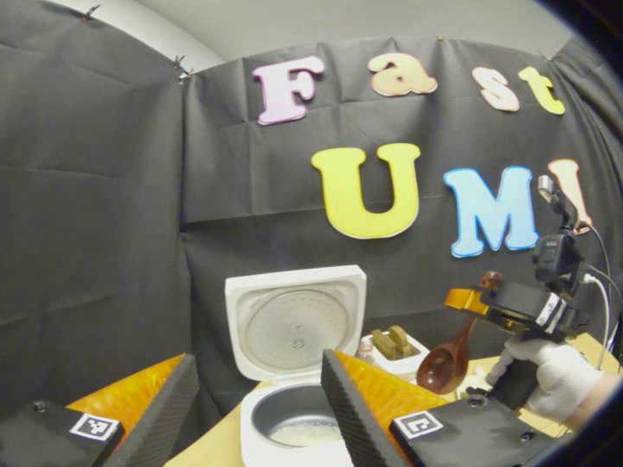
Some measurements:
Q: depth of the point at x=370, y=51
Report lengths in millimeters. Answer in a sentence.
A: The estimated depth of the point at x=370, y=51 from the camera is 910 mm.
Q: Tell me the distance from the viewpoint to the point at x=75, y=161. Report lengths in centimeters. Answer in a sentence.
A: The z-distance from the camera to the point at x=75, y=161 is 53.1 cm.
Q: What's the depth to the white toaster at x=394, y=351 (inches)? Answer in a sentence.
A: Seen from the camera, the white toaster at x=394, y=351 lies at a depth of 23.4 in.
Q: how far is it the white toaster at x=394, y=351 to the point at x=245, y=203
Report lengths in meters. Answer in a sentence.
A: Measured in 3D, the distance from the white toaster at x=394, y=351 to the point at x=245, y=203 is 0.739 m.
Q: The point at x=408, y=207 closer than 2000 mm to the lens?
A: yes
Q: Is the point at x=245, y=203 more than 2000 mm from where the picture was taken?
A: no
